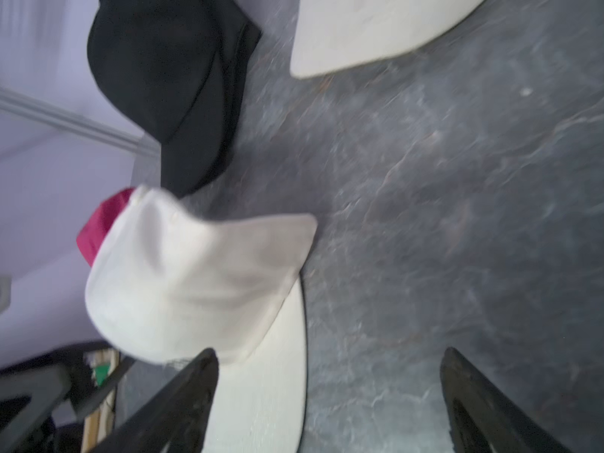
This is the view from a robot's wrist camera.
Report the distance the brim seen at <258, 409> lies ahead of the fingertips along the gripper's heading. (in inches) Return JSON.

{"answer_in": 1.8}

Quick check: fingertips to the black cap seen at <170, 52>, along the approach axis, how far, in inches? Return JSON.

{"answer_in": 9.7}

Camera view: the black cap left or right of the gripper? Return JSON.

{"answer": "left"}

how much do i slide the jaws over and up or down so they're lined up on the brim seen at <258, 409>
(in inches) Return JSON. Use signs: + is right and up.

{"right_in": -2.0, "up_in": -4.3}

